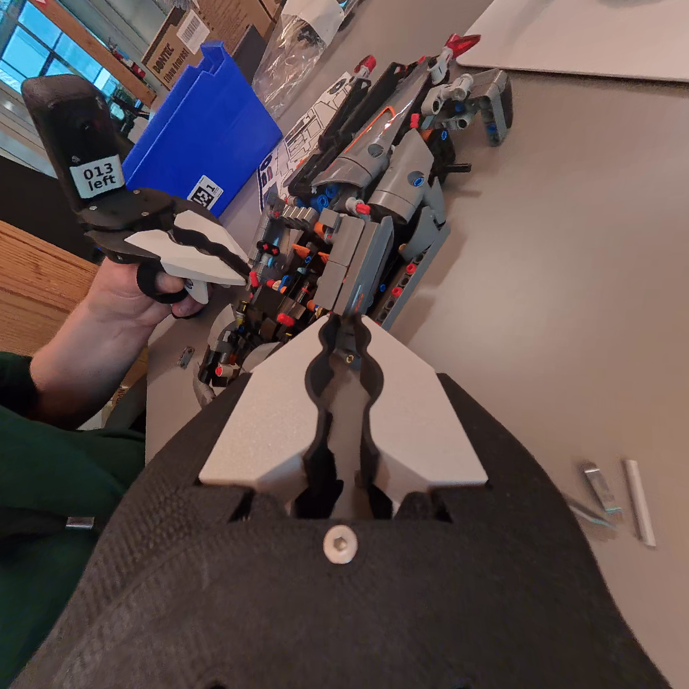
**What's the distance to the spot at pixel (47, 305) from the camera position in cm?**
50.4

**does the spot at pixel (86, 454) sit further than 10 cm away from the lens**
yes

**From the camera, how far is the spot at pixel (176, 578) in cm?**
4.5

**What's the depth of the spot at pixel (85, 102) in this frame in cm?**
20.3

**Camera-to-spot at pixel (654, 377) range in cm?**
10.1

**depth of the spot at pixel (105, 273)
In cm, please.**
27.2

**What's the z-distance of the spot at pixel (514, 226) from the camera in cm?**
15.2

